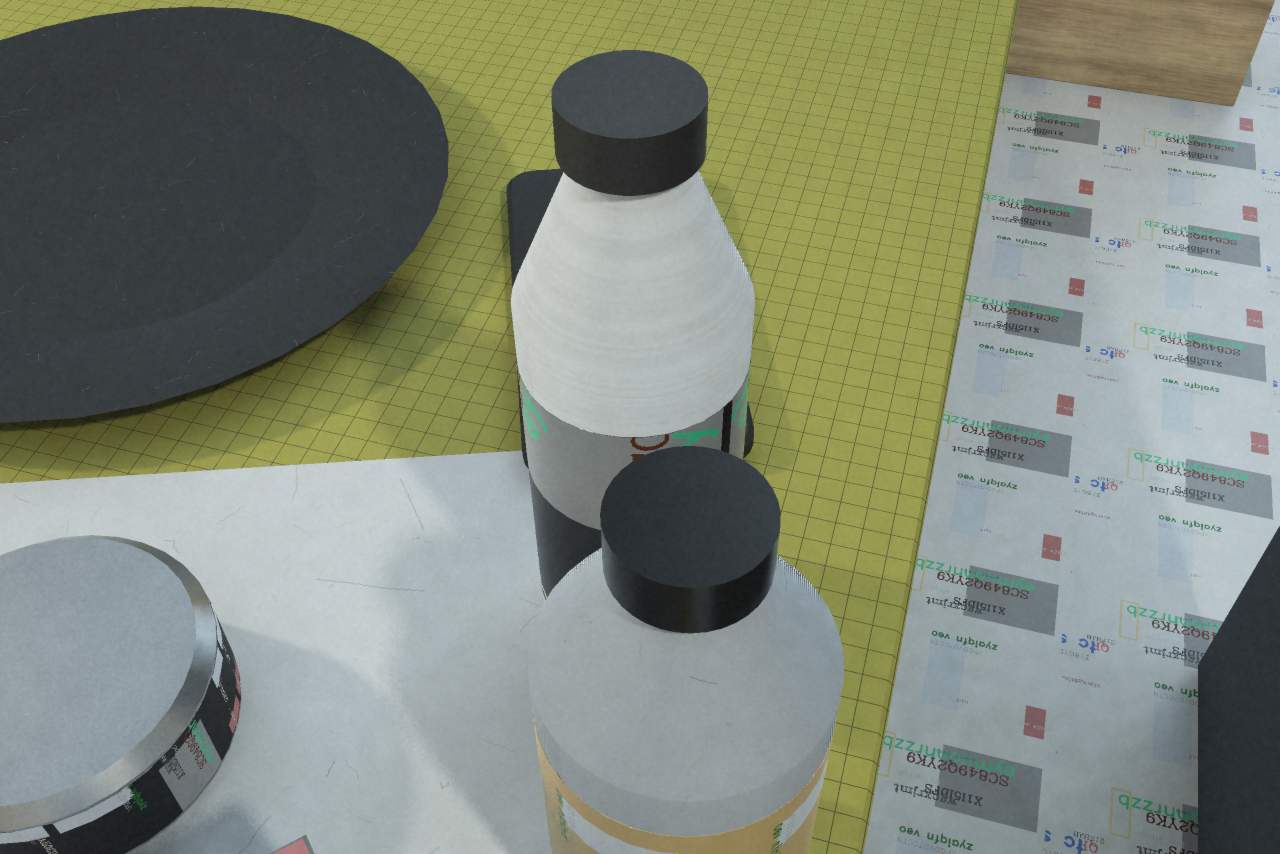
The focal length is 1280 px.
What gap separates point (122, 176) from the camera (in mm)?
504

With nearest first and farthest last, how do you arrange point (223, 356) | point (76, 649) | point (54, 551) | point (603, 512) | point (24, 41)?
point (603, 512)
point (76, 649)
point (54, 551)
point (223, 356)
point (24, 41)

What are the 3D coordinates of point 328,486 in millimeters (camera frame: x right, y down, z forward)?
(-97, 19, 401)

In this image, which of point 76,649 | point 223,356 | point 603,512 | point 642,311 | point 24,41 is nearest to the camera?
point 603,512

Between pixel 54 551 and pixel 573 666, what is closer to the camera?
pixel 573 666

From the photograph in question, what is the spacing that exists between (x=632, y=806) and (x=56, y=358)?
0.954ft

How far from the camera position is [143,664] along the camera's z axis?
31.7 centimetres

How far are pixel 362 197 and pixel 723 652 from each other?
0.32 m

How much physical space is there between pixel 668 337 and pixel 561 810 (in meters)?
0.10

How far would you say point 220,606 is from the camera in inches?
14.61

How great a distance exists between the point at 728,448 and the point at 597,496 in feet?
0.11

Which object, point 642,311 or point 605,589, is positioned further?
point 642,311

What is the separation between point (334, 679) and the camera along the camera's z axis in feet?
1.16

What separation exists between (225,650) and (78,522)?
8.9 centimetres

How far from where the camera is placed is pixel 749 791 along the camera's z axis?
0.742 feet

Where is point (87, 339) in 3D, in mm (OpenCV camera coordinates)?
(-189, -30, 440)

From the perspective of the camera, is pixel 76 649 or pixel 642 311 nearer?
pixel 642 311

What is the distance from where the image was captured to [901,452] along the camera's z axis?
410mm

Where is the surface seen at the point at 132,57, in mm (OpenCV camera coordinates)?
(-217, -158, 549)

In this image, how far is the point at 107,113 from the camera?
1.750 ft

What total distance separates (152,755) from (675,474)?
164 mm

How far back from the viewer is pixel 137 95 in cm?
54.1

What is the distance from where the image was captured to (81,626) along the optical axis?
0.33 m
